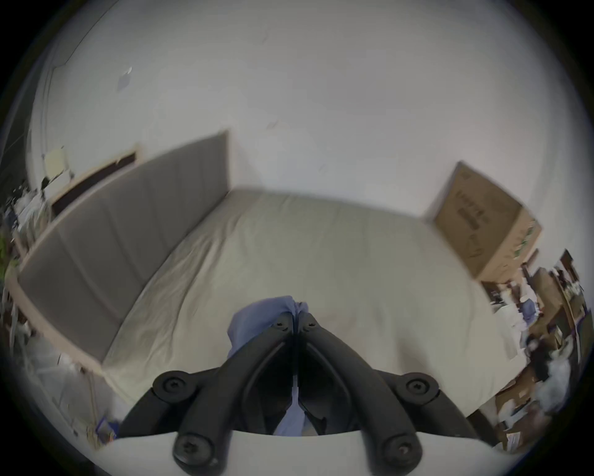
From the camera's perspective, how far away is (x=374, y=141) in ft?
2.773

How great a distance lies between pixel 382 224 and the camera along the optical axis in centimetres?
93.3

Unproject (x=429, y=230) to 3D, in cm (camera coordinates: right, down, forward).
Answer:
(88.2, -5.8, 96.5)

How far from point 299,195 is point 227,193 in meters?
0.466

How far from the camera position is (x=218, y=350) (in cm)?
36.0

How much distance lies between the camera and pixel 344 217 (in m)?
0.938

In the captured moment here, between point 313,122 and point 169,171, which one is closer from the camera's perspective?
point 169,171

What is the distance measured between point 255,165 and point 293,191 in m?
0.288

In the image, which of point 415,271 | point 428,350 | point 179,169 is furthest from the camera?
point 415,271

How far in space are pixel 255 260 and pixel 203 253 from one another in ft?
0.699

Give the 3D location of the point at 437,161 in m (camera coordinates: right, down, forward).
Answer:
(0.907, -0.501, 0.827)

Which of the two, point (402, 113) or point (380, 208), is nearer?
point (402, 113)

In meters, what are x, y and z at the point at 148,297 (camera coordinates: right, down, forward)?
(-0.495, 0.195, 0.427)

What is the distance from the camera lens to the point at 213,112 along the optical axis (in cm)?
80.7

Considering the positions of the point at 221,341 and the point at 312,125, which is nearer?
the point at 221,341

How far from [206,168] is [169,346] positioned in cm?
76.3

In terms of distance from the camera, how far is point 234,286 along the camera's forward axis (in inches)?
20.63

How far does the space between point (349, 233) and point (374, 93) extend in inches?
31.03

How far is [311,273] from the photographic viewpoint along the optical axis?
1.978 feet

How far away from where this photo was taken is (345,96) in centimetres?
71.4

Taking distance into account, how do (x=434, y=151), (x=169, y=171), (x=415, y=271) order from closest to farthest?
1. (x=169, y=171)
2. (x=415, y=271)
3. (x=434, y=151)

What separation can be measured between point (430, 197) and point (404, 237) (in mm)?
474

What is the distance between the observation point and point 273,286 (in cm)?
54.4
